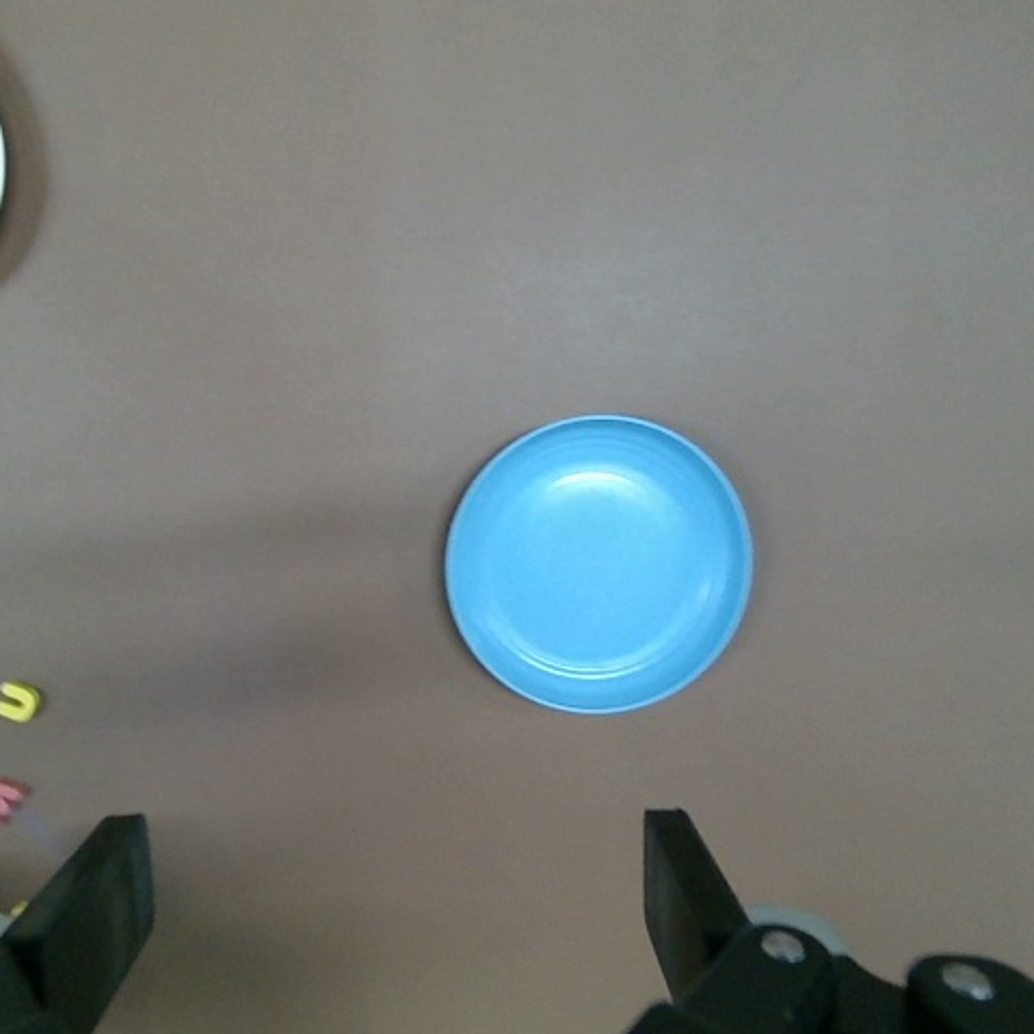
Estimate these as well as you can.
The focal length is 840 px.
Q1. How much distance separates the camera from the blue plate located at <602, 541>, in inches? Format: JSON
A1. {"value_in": 22.0}

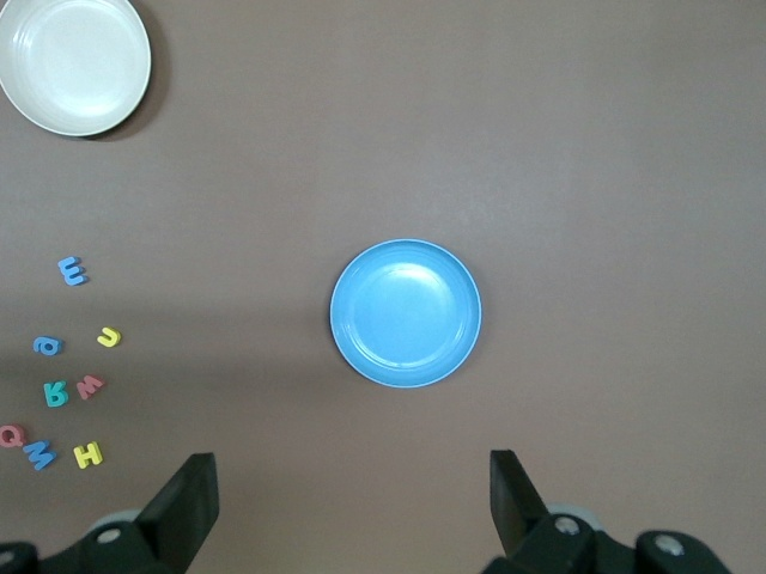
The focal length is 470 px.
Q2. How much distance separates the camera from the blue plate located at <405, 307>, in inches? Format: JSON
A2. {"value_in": 24.6}

